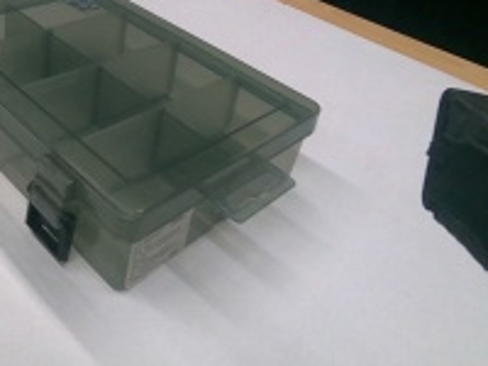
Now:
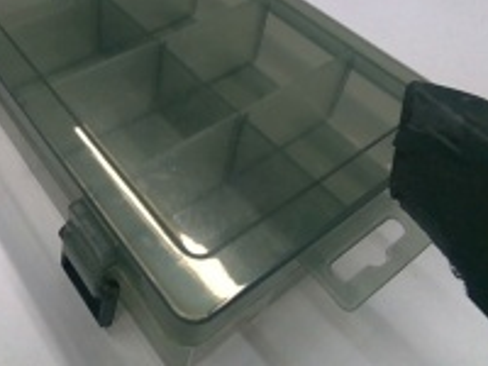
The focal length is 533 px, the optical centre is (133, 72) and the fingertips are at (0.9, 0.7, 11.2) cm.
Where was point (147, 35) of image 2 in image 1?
[88, 61]
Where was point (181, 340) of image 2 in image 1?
[126, 238]
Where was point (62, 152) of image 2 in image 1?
[30, 124]
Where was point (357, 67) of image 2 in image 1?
[244, 85]
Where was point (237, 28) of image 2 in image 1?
[156, 58]
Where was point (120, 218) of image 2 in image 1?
[78, 158]
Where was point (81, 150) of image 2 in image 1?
[45, 122]
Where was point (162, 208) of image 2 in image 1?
[107, 155]
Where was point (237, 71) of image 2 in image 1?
[158, 86]
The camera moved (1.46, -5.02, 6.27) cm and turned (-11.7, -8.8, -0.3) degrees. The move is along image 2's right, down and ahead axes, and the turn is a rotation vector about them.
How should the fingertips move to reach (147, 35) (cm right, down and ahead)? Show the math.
Match in image 1: (88, 61)
Lens distortion: small
With the camera's turn undone = (88, 61) rotated by (11.7, 8.8, 0.3) degrees = (171, -50)
Parallax in y = -50 - 35 = -85 px
Pixels from centre = -50 - 72 = -122 px
Depth = (focal length · move down - pixels from centre · move ahead) / parallax = (533 · (-5.02) - (-122) · 6.27) / (-85) = (-2675.66 - (-764.94)) / (-85) = -1910.72 / (-85) = 22.5 cm
Right of the camera = (x - centre x) · depth / focal length = (147 - 133) · 22.5 / 533 = 0.6 cm
Down from the camera = (y - centre y) · depth / focal length = (35 - 72) · 22.5 / 533 = -1.6 cm
From the fingertips = (right, down, depth) - fingertips = (0.6, -1.6, 22.5) - (0.9, 0.7, 11.2) = (-0.3, -2.3, 11.3) cm
Between the fingers? no
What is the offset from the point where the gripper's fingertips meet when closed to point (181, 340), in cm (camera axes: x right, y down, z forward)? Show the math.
Match in image 1: (126, 238)
Lens distortion: small
With the camera's turn undone = (126, 238) rotated by (11.7, 8.8, 0.3) degrees = (207, 125)
Parallax in y = 125 - 340 = -215 px
Pixels from centre = 125 - 72 = 53 px
Depth = (focal length · move down - pixels from centre · move ahead) / parallax = (533 · (-5.02) - 53 · 6.27) / (-215) = (-2675.66 - 332.31) / (-215) = -3007.97 / (-215) = 14.0 cm
Right of the camera = (x - centre x) · depth / focal length = (181 - 133) · 14.0 / 533 = 1.3 cm
Down from the camera = (y - centre y) · depth / focal length = (340 - 72) · 14.0 / 533 = 7.0 cm
From the fingertips = (right, down, depth) - fingertips = (1.3, 7.0, 14.0) - (0.9, 0.7, 11.2) = (0.4, 6.3, 2.8) cm
Between the fingers? no
